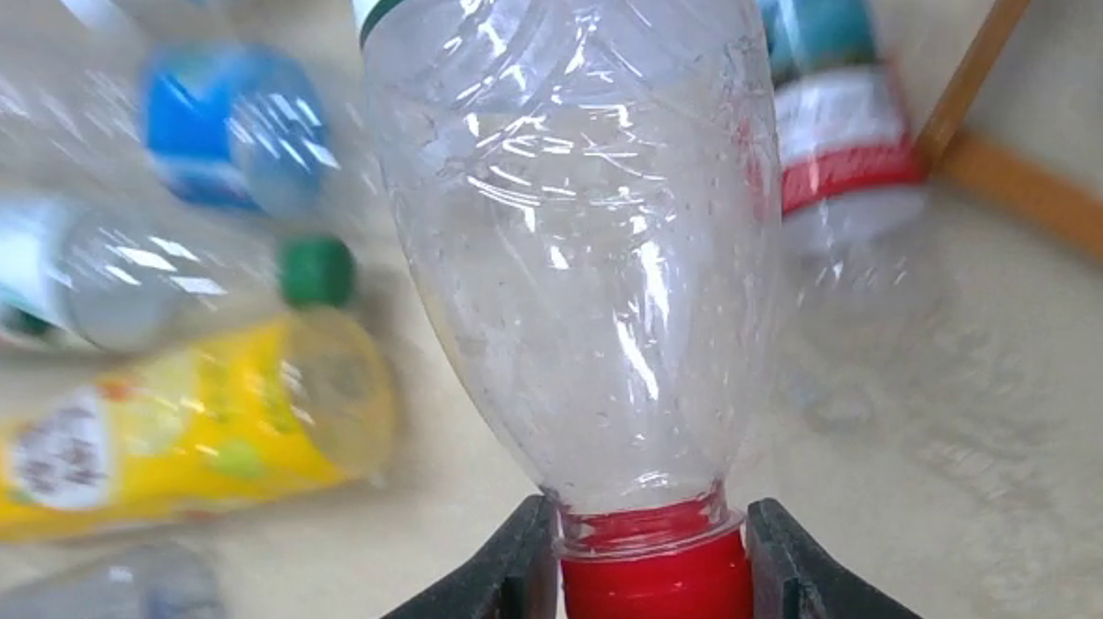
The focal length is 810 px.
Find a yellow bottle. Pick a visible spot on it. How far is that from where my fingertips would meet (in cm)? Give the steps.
Where the fingertips would meet: at (655, 514), depth ≈ 15.0 cm
Yellow bottle: at (243, 421), depth ≈ 28.5 cm
Forward = object depth - fingertip depth = 28.5 - 15.0 = 13.5 cm
Right of the fingertips ≈ -14.8 cm
Down from the fingertips ≈ -1.8 cm
Straight-line distance = √(forward² + right² + down²) = √(13.5² + (-14.8)² + (-1.8)²) = 20.1 cm
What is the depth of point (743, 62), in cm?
13.2
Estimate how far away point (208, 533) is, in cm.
35.8
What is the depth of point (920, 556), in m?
0.327
